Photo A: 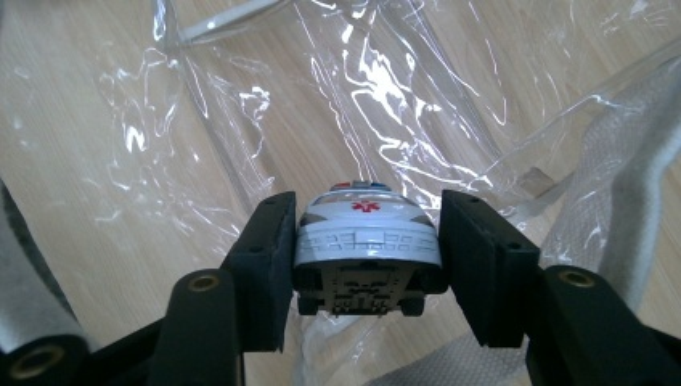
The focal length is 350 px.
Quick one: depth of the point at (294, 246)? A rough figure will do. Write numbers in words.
nine centimetres
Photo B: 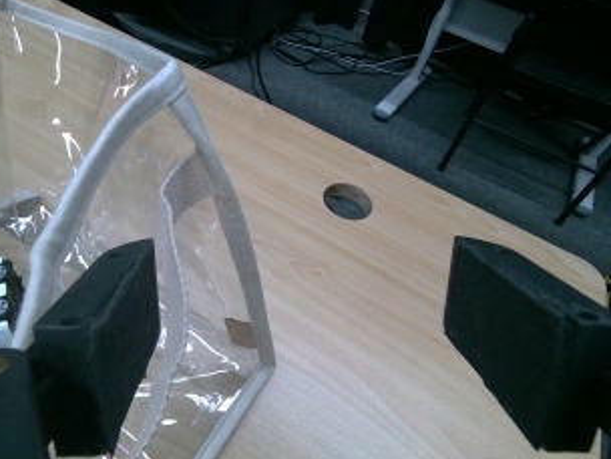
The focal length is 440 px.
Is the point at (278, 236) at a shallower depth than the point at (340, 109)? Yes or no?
yes
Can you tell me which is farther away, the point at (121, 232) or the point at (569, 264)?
the point at (569, 264)
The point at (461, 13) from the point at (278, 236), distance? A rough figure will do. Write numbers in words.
one hundred sixty-six centimetres
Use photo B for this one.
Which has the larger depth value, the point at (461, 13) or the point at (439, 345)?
the point at (461, 13)
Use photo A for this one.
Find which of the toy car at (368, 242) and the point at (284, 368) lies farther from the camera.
the point at (284, 368)
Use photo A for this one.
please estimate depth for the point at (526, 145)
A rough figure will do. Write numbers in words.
twenty-eight centimetres
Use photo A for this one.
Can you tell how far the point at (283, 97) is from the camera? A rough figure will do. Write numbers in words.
twenty-seven centimetres
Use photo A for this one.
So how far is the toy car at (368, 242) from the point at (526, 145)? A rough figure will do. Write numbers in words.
twenty-five centimetres
